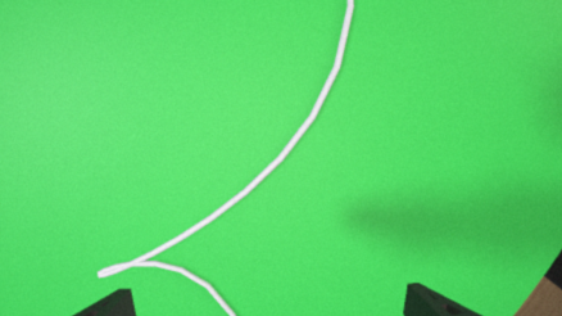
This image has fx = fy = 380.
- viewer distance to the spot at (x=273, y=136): 0.206 m
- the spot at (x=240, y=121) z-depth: 0.204 m
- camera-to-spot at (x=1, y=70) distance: 0.188 m
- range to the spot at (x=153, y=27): 0.191 m
